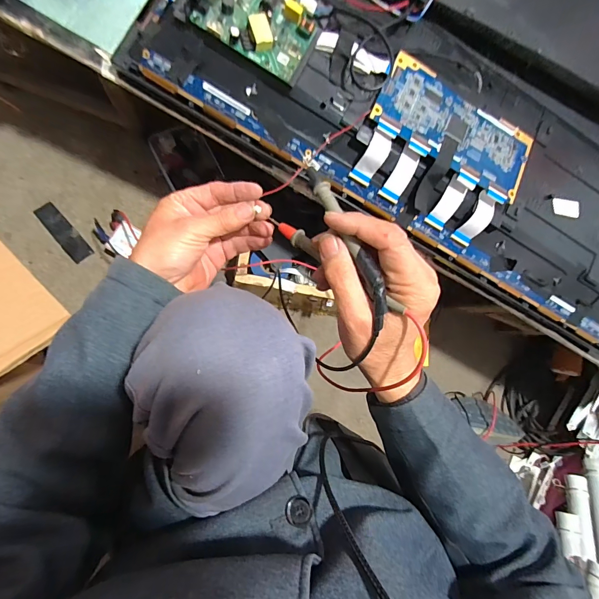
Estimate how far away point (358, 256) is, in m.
0.25
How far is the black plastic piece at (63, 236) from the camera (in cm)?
62.3
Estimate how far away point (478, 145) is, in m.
0.41
